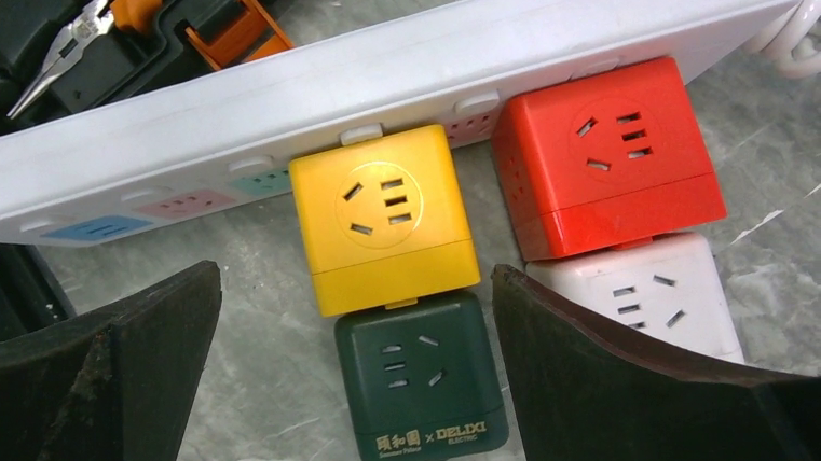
Sideways, where's the long white power strip compared to the fingertips? Measure in metres. Use signs: + is right.
=> -0.06
I need the approach-axis distance from the fingertips to the long white power strip. Measure in metres.
=> 0.03
